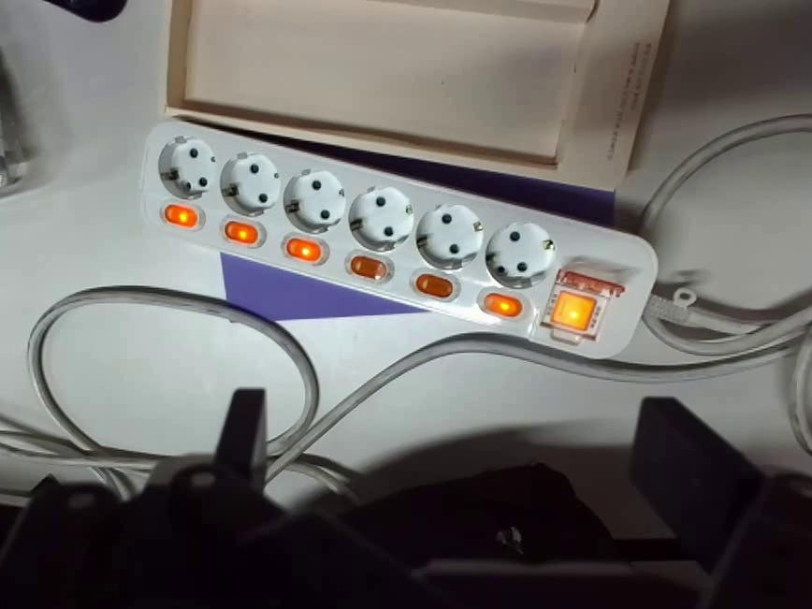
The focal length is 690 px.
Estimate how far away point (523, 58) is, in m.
0.41
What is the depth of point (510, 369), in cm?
45.9
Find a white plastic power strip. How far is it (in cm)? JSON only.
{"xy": [528, 272], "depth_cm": 41.5}
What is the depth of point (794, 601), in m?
0.08
